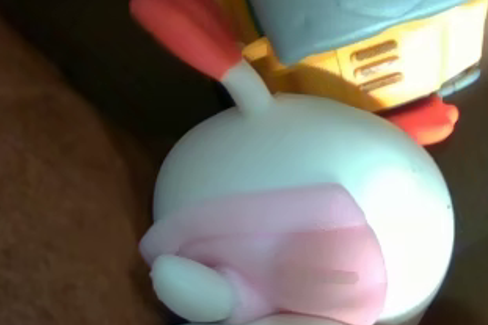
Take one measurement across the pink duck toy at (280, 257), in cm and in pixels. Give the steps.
True size ≈ 5.4 cm
Edge pixels: (145, 238), (441, 280)
Size in the image = √((441 − 145)² + (280 − 238)²) = 299 px
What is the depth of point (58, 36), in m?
0.13
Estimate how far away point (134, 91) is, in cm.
13.7
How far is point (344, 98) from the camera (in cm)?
9.1
